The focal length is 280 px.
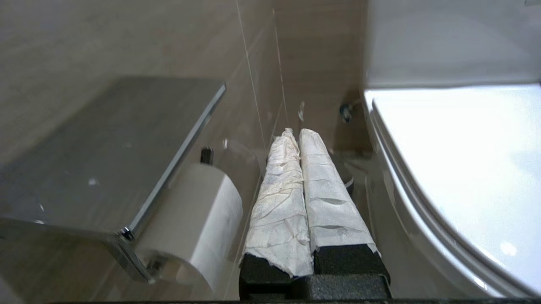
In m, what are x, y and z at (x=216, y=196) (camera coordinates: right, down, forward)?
(-0.052, 0.040, 0.269)

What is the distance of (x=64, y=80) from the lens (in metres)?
0.20

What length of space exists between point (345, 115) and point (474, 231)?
734 mm

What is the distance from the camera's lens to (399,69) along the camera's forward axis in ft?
2.17

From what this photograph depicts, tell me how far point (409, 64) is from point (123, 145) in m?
0.67

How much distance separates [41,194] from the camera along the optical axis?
0.15 meters

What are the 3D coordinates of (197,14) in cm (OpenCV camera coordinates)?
(-10.3, -20.3, 38.8)

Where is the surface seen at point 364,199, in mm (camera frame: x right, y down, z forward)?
(339, 155, 975)

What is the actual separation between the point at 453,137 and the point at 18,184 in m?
0.60

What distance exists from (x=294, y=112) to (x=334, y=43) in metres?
0.30

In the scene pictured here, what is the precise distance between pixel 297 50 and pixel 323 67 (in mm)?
111

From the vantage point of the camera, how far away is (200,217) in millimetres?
248

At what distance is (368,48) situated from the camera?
0.65 m

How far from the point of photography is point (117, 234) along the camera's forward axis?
5.12 inches

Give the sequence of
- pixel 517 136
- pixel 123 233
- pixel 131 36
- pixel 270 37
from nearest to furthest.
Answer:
pixel 123 233, pixel 131 36, pixel 517 136, pixel 270 37

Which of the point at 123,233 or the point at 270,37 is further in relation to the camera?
the point at 270,37

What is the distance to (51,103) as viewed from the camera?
19.2 centimetres

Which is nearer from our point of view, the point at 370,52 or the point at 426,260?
the point at 426,260

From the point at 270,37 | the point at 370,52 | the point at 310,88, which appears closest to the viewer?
the point at 370,52

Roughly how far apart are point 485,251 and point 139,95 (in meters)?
0.43

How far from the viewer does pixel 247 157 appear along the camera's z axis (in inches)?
24.58

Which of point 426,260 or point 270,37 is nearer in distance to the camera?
point 426,260

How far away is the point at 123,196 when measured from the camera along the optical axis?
5.80 inches
